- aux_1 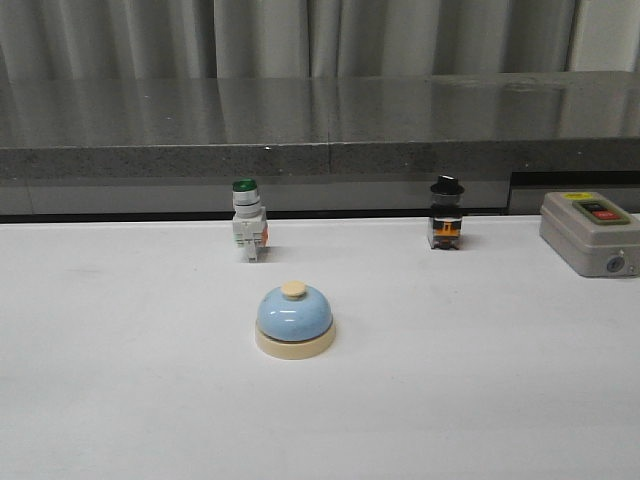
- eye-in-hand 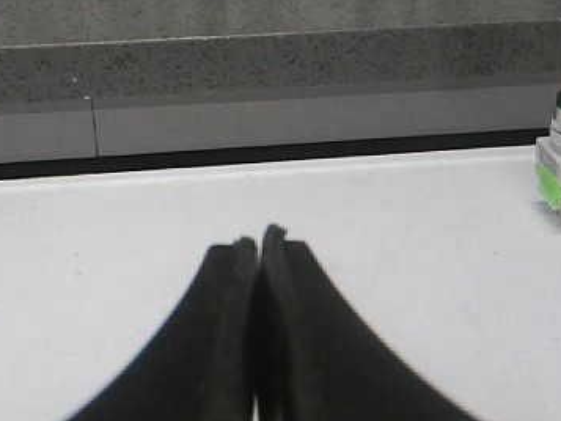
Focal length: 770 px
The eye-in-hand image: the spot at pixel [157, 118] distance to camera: 52.3 cm.
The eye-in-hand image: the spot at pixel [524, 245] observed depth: 45.3 cm.
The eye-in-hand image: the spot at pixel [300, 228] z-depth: 47.1 cm.
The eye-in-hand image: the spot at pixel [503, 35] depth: 50.7 cm.
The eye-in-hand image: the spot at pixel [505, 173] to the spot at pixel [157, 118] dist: 23.8 cm.
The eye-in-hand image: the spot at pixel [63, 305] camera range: 41.0 cm.
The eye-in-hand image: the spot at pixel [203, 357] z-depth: 8.8 cm.
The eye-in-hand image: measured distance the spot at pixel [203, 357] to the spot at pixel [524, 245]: 39.4 cm.
